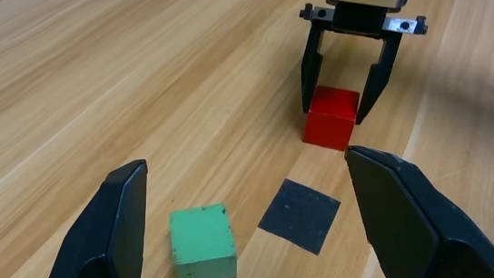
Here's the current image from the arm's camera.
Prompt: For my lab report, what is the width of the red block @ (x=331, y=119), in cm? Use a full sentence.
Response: The width across the red block @ (x=331, y=119) works out to 3.8 centimetres.

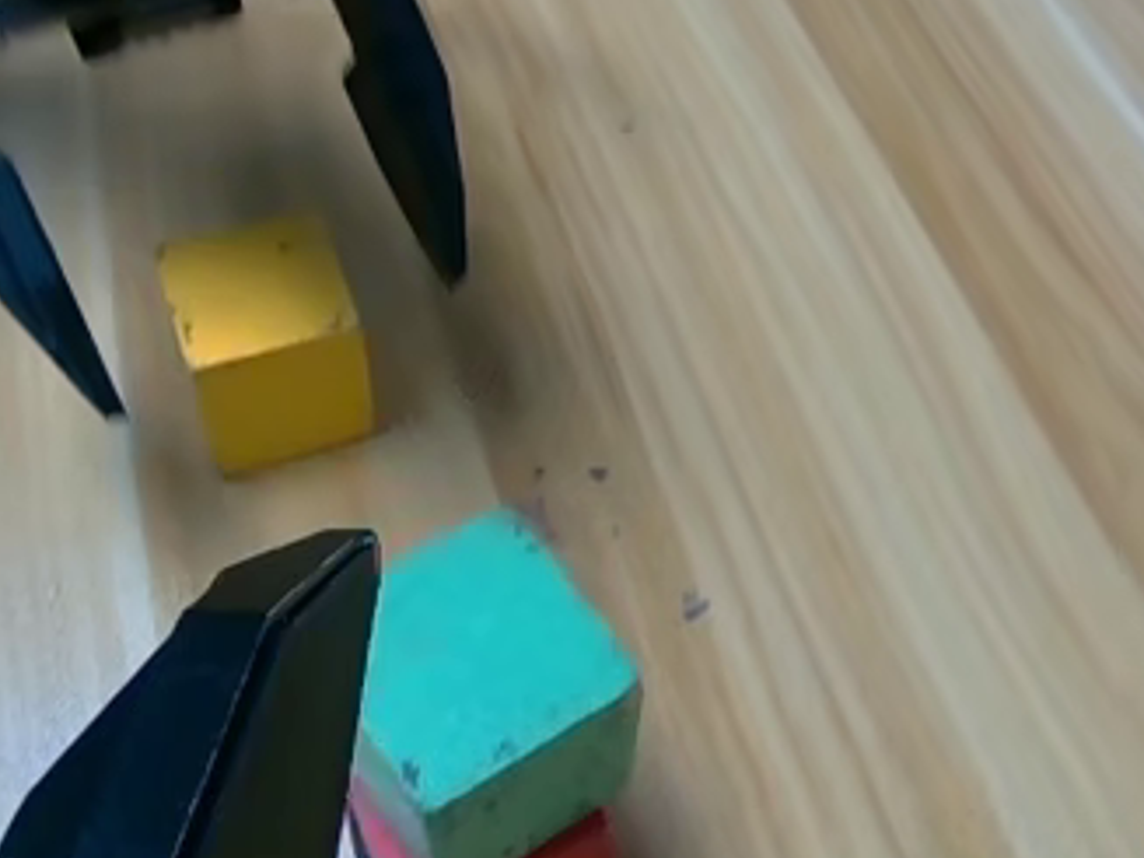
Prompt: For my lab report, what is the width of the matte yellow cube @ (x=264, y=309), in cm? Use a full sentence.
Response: The width across the matte yellow cube @ (x=264, y=309) works out to 3.8 centimetres.

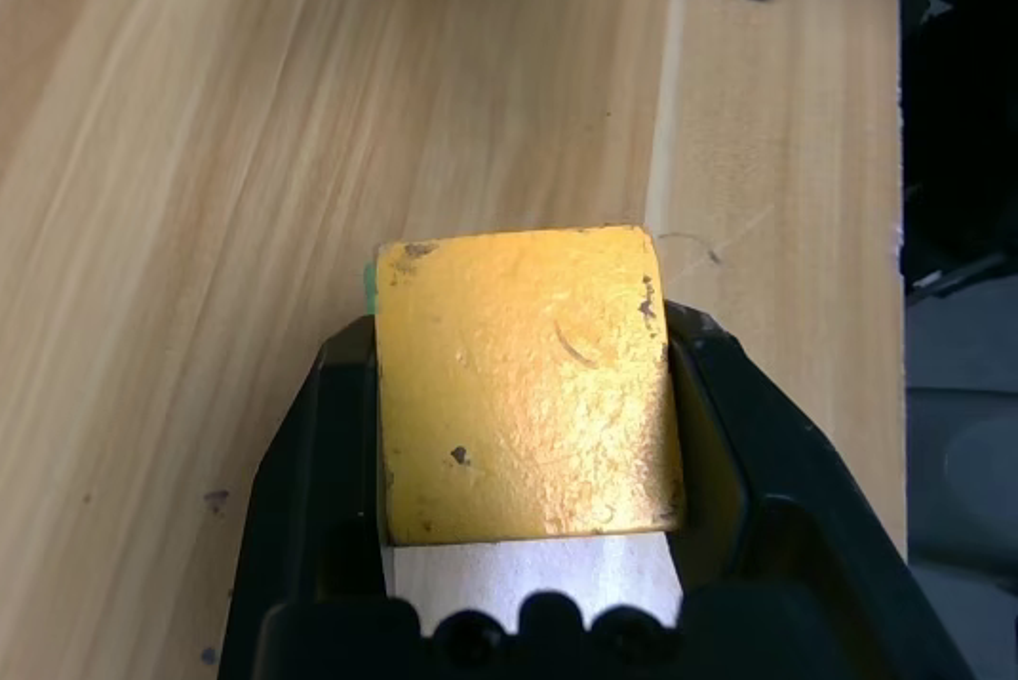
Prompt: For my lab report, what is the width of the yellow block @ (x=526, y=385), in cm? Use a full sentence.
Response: The width across the yellow block @ (x=526, y=385) works out to 4.1 centimetres.

